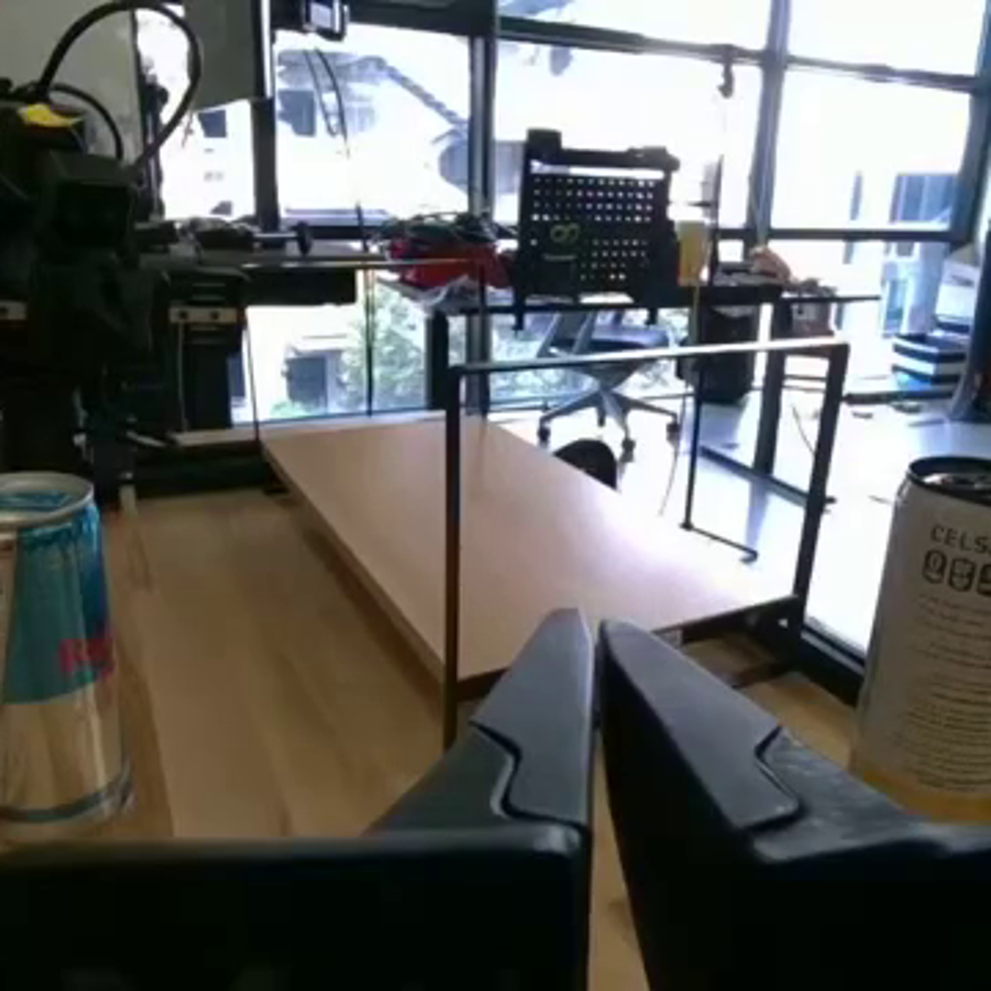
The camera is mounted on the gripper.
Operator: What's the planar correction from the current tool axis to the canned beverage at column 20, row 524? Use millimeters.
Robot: 177mm to the left; 53mm down
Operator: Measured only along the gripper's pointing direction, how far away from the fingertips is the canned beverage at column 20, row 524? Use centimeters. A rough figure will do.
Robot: 17cm
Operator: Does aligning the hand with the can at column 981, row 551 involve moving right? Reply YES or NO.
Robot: YES
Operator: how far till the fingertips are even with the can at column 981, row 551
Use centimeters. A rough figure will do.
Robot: 16cm
